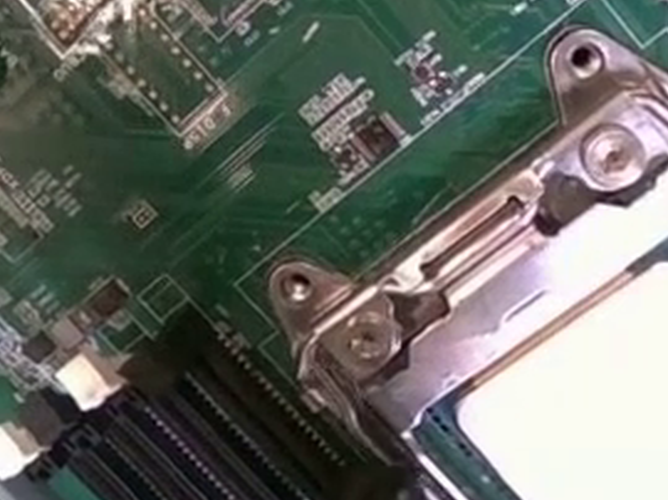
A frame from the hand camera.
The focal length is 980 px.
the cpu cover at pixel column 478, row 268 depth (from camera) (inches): 5.8
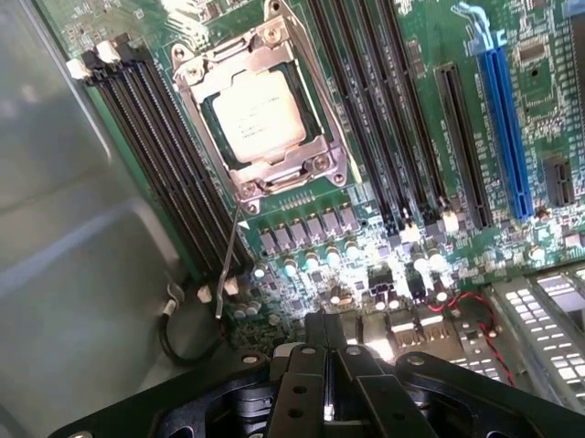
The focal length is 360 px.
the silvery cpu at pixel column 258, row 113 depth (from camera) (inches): 7.5
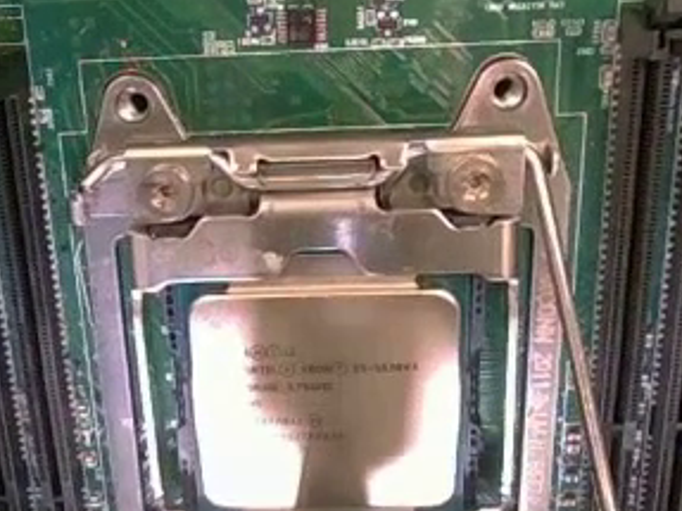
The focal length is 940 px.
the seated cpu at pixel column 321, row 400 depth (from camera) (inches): 5.8
